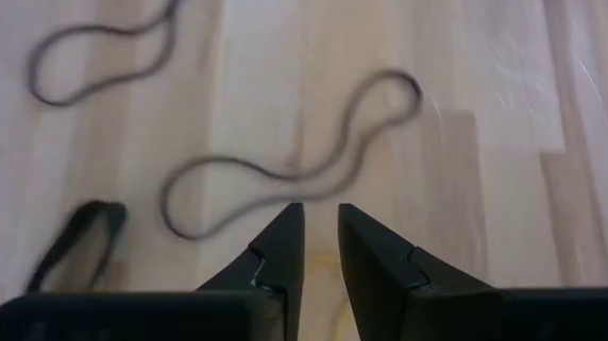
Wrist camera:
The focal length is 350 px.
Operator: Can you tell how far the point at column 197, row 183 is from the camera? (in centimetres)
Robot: About 16.7 cm.
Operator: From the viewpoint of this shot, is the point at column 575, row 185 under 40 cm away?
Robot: Yes.
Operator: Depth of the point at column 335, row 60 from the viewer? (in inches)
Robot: About 7.2 in.
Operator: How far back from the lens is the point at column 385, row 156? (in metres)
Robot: About 0.171 m.
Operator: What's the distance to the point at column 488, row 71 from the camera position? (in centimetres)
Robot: About 18.1 cm.
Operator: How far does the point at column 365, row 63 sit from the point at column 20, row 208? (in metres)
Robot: About 0.186 m.
